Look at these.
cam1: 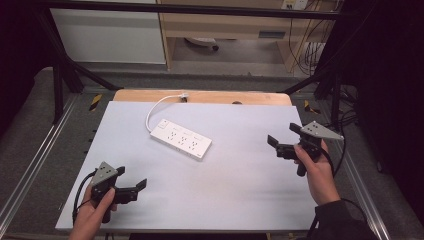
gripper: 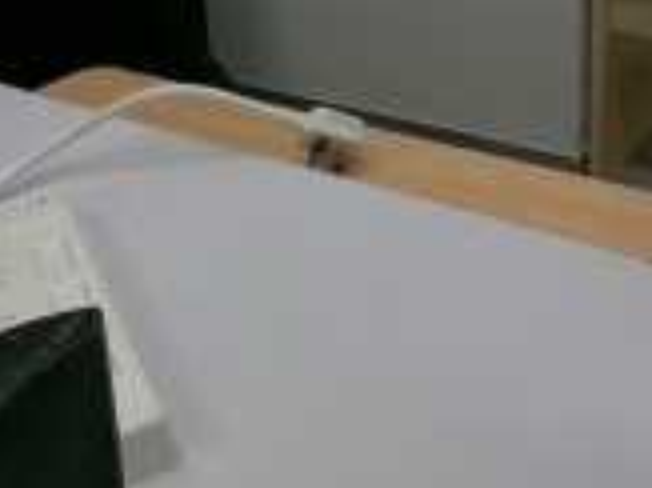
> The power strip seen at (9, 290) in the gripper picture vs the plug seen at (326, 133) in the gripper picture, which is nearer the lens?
the power strip
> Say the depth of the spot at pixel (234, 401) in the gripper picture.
36.0 centimetres
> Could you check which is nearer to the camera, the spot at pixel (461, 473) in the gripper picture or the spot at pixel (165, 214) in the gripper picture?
the spot at pixel (461, 473) in the gripper picture
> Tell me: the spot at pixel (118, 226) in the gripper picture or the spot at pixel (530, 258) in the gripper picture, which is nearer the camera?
the spot at pixel (530, 258) in the gripper picture
